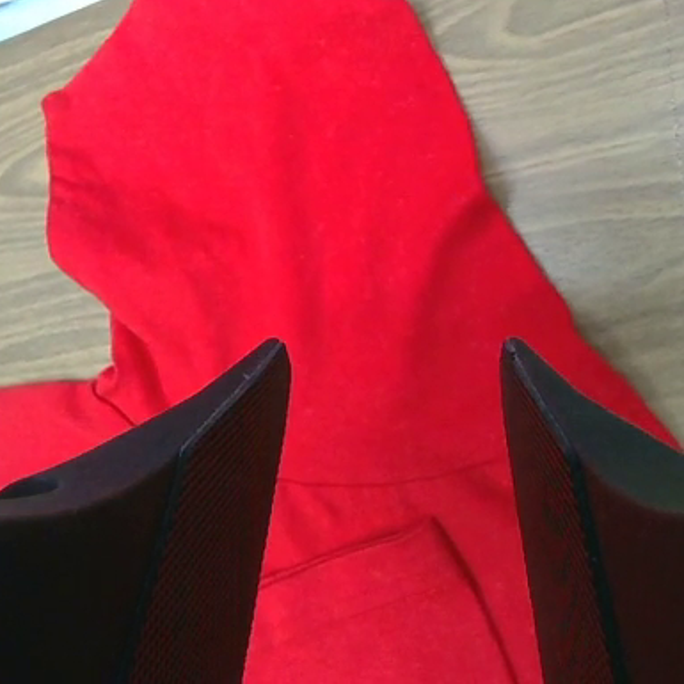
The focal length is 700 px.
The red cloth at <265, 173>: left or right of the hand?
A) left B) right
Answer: A
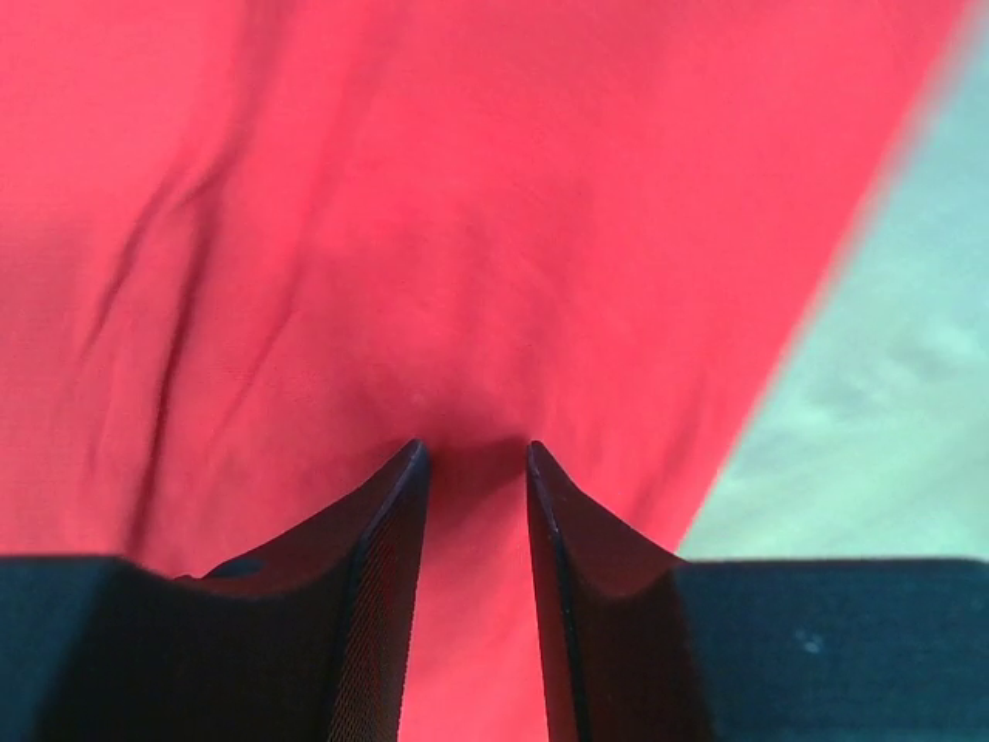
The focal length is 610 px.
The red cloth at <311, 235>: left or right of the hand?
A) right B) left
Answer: B
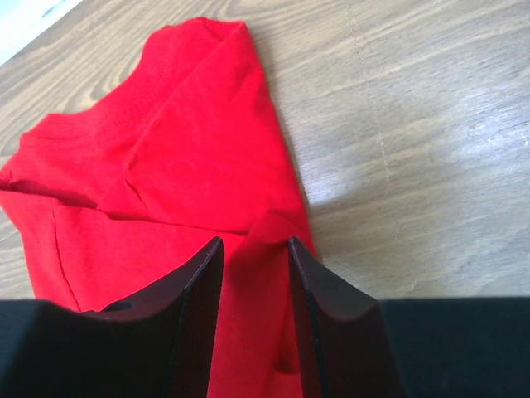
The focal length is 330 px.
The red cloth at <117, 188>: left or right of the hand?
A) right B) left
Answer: B
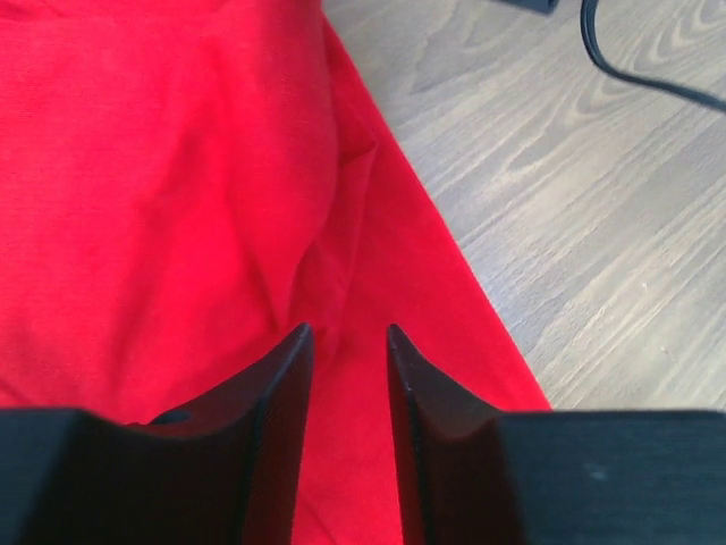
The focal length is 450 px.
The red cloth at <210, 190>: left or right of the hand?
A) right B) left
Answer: B
